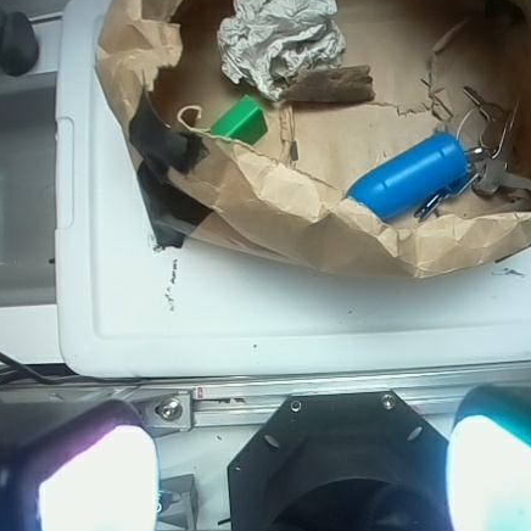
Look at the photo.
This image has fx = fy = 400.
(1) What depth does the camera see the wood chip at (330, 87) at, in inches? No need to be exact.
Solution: 11 inches.
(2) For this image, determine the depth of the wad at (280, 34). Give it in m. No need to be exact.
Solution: 0.26 meters.
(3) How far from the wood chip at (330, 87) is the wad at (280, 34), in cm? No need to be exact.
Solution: 5 centimeters.
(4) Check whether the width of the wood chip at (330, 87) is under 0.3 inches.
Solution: No.
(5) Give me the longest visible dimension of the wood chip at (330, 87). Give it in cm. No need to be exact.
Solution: 6 centimeters.
